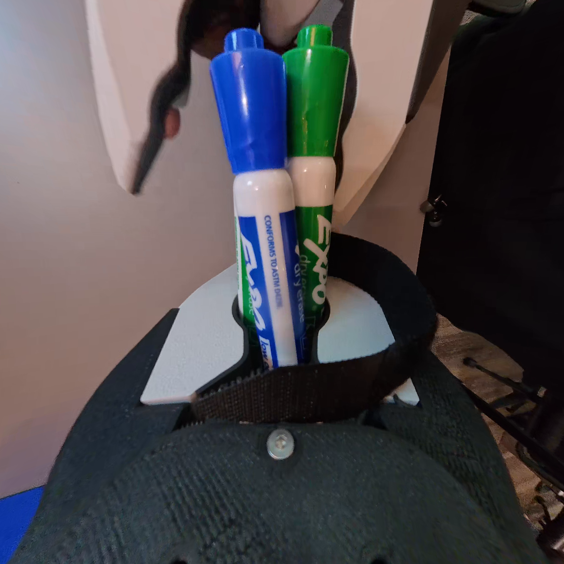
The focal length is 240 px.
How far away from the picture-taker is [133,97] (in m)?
0.069

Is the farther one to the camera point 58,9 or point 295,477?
point 58,9

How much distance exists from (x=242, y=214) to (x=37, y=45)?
231 millimetres

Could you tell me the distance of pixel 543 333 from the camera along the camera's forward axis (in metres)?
0.196

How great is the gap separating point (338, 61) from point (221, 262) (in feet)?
0.642

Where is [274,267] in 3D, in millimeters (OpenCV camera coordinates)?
(-2, -4, 68)

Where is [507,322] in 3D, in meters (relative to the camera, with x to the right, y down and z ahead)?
(0.211, 0.038, 0.222)

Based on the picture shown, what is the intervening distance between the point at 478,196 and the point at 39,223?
383mm

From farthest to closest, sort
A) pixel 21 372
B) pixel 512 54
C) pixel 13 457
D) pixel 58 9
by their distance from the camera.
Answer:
pixel 13 457 → pixel 21 372 → pixel 512 54 → pixel 58 9

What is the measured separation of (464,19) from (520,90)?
231 millimetres

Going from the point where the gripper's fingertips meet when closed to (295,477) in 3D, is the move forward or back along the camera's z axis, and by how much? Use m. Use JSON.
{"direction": "back", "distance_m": 0.099}

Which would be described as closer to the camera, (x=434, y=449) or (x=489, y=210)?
(x=434, y=449)

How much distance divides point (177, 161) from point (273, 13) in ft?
0.450

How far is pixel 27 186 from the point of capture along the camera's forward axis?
18.3 centimetres

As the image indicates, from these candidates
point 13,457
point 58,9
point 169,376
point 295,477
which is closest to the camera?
point 295,477

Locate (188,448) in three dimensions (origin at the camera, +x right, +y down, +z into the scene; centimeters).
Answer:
(-1.9, 3.4, 4.9)

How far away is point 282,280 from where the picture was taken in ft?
0.230

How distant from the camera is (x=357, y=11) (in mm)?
72

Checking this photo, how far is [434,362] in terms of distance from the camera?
0.237 ft

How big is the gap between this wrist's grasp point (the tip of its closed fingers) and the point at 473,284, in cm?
21.7

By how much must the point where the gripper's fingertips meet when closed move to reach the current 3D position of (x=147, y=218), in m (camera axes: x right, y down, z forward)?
(-0.118, -0.048, 0.065)

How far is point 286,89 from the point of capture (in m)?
0.058

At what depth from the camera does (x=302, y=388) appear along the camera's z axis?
0.190ft

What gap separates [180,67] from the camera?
0.071 m

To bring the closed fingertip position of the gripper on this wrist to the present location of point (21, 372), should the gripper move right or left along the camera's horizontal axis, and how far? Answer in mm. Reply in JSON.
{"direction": "left", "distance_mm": 249}

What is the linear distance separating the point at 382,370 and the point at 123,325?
0.252 meters

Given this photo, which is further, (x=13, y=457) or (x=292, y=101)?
(x=13, y=457)
